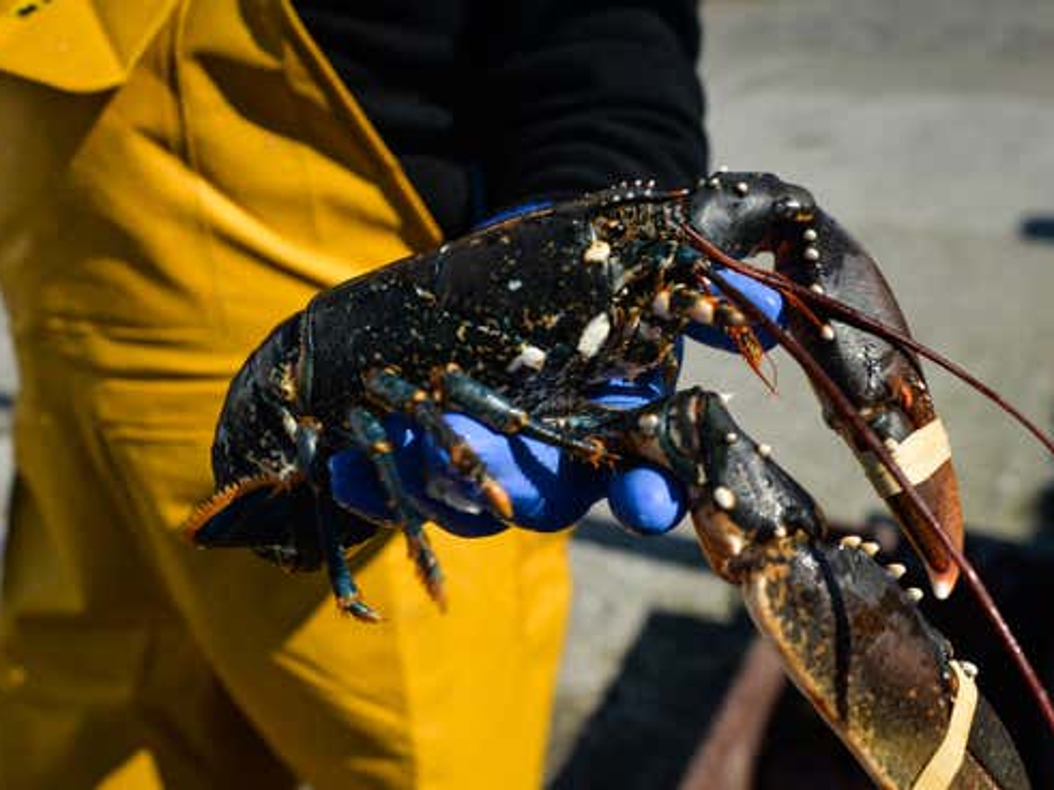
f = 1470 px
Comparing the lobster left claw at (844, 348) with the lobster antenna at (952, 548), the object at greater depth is the lobster left claw.
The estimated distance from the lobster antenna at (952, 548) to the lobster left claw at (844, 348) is 8.5 cm.
